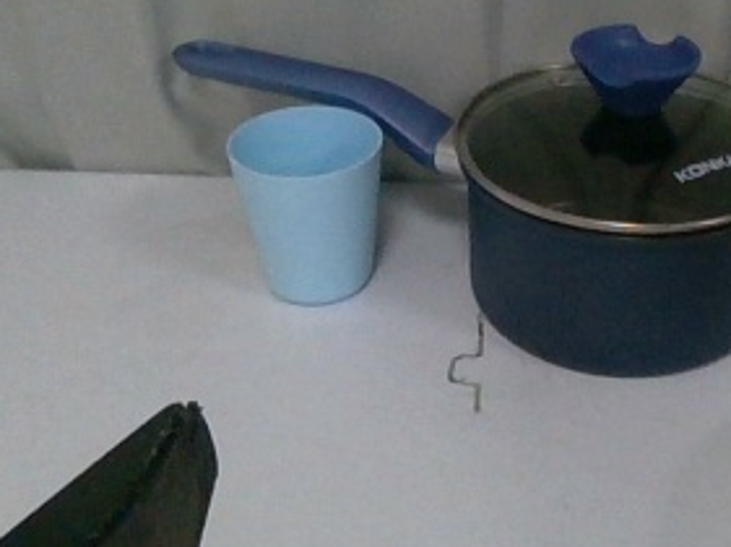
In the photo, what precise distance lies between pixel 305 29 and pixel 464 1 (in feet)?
0.298

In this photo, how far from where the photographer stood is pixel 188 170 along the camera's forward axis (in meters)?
0.673

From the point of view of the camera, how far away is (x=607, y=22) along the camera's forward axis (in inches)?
21.70

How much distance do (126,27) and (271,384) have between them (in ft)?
0.740

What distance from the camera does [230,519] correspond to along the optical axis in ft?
1.445

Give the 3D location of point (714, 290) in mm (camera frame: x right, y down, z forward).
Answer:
(159, 8, 461)

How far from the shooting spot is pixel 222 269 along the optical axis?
59.3 cm

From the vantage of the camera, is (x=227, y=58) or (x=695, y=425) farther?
(x=227, y=58)

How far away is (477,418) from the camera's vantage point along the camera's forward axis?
478 millimetres

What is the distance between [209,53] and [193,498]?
0.516 meters

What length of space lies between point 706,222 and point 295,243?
0.668 ft

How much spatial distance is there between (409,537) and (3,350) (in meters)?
0.242

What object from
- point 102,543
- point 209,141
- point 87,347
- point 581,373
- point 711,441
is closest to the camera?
point 102,543

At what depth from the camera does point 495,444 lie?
0.464 meters

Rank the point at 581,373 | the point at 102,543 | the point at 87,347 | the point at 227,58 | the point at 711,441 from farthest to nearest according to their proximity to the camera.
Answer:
the point at 227,58, the point at 87,347, the point at 581,373, the point at 711,441, the point at 102,543

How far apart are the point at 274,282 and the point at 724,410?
0.238 metres

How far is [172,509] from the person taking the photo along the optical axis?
96mm

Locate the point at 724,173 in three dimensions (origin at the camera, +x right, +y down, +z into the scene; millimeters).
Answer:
(166, -46, 462)

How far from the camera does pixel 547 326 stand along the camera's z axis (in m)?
0.490

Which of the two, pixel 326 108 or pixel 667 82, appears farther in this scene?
pixel 326 108

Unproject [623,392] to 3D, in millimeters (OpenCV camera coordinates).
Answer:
(122, 56, 485)

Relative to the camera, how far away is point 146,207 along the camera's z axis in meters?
0.651

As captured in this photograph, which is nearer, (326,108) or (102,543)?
(102,543)
